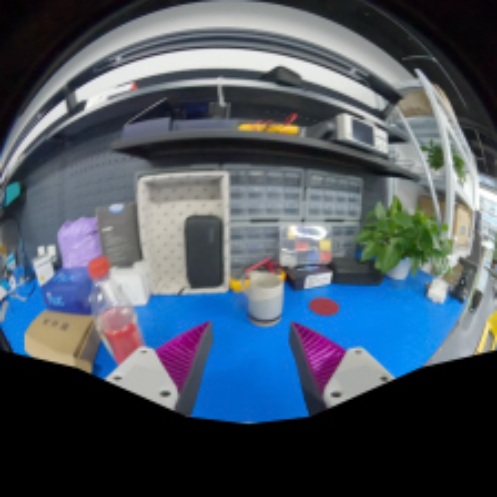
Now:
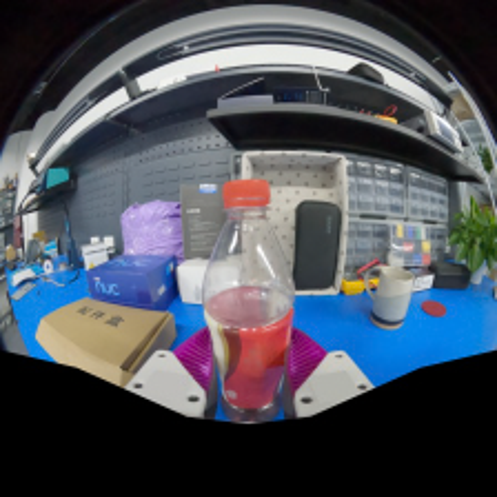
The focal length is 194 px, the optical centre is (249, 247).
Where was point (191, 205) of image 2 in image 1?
[105, 224]
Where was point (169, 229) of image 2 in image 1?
[92, 244]
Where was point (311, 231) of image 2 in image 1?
[197, 242]
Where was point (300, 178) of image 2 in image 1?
[191, 192]
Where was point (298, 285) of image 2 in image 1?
[193, 284]
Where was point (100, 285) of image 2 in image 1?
[52, 298]
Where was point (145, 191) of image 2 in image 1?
[75, 203]
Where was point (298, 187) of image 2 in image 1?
[189, 201]
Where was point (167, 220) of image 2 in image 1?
[90, 237]
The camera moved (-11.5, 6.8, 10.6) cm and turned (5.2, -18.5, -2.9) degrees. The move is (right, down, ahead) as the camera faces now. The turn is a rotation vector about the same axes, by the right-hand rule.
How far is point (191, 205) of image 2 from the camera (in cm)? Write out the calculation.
Same point in image 1: (105, 224)
Lens distortion: too large to triangulate
Depth by eye ~ 47.5 cm
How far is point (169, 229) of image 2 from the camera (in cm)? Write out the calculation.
Same point in image 1: (92, 244)
Lens distortion: too large to triangulate
Depth by eye ~ 50.3 cm
